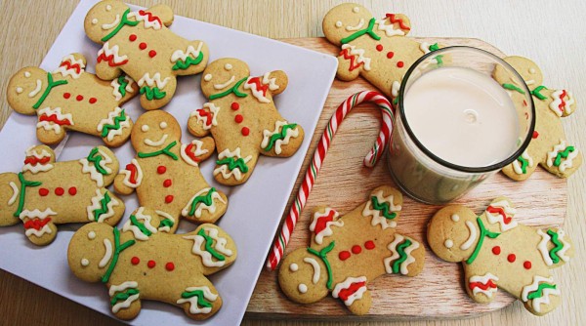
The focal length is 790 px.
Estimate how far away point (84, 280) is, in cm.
47.5
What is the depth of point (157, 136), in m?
0.51
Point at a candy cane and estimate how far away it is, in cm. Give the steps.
Position in the image: (321, 155)
Edges: (267, 266), (380, 95)
Size in the image = √((380 - 267)² + (266 - 95)²) = 205 px
True size ≈ 13.2 cm
Depth = focal length · true size / size in the image = 790 · 13.2 / 205 = 50.9 cm
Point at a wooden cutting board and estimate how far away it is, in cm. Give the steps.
Position in the image: (413, 220)
Edges: (287, 208), (563, 223)
Size in the image = √((563 - 287)² + (223 - 208)²) = 276 px
True size ≈ 17.7 cm
Depth = focal length · true size / size in the image = 790 · 17.7 / 276 = 50.7 cm
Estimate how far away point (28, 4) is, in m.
0.62
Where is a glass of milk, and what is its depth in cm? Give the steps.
Position in the image: (458, 123)
Edges: (407, 193), (501, 61)
Size in the image = √((501 - 407)² + (193 - 61)²) = 162 px
True size ≈ 9.6 cm
Depth = focal length · true size / size in the image = 790 · 9.6 / 162 = 46.8 cm
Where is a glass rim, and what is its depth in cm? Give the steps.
Position in the image: (442, 160)
Edges: (404, 75), (523, 150)
Size in the image = √((523 - 404)² + (150 - 75)²) = 141 px
True size ≈ 7.7 cm
Depth = focal length · true size / size in the image = 790 · 7.7 / 141 = 43.1 cm
